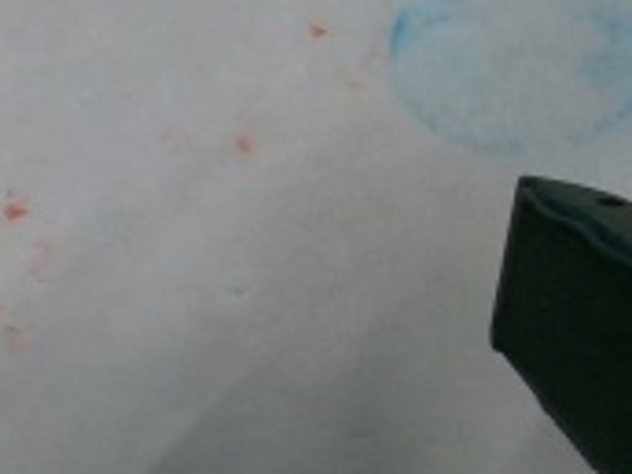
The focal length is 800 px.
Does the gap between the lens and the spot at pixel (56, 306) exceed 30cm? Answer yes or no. No.
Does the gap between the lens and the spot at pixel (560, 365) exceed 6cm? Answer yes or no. Yes.
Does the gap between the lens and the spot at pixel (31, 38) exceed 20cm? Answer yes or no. No.
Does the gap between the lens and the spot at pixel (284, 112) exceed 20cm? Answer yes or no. No.
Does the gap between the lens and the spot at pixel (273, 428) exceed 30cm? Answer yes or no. No.
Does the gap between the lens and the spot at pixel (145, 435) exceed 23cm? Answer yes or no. No.
